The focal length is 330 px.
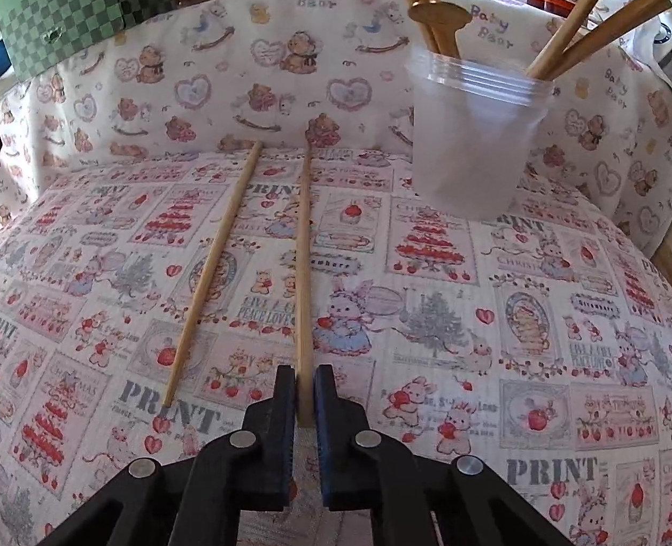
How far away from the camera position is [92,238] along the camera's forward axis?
0.207 m

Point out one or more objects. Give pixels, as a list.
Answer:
- clear plastic cup (474, 138)

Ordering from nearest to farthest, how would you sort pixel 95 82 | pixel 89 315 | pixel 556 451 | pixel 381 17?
pixel 556 451 < pixel 89 315 < pixel 381 17 < pixel 95 82

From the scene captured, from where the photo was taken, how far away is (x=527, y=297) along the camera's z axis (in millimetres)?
164

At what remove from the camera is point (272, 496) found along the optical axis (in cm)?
5.9

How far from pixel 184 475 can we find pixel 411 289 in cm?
13.7

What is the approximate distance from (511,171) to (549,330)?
3.93 inches

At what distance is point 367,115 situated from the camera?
25.1cm

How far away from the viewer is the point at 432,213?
0.698ft

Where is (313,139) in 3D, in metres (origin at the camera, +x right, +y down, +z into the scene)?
(-0.018, -0.117, 0.271)

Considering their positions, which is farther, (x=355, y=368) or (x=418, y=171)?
(x=418, y=171)

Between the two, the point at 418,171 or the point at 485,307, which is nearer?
the point at 485,307

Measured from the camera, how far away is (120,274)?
179mm

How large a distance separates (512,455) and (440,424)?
0.037 metres

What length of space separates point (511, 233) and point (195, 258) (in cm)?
20.6

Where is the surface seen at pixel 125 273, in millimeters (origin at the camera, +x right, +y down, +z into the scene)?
(-135, -1, 180)

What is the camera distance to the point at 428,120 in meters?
0.178

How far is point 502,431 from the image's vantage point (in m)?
0.115
